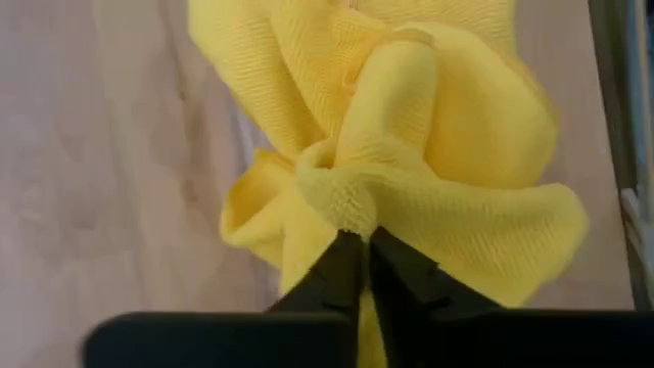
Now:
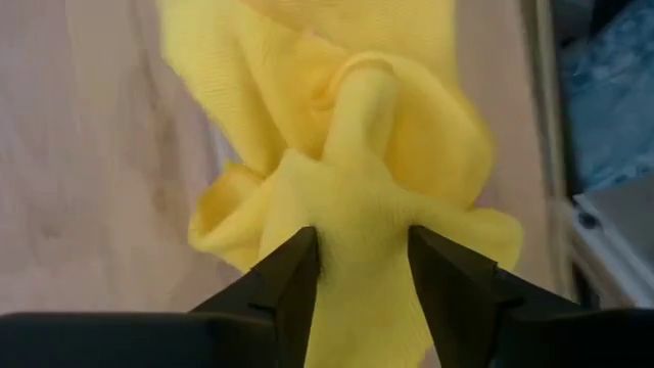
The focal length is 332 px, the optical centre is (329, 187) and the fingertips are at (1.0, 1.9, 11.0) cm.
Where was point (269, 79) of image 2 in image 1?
[299, 59]
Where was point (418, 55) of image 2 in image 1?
[469, 19]
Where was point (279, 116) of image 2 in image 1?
[311, 99]
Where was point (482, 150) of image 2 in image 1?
[546, 130]
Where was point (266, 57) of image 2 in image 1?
[296, 35]
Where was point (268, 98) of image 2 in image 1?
[298, 80]
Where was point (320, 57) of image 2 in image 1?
[356, 32]
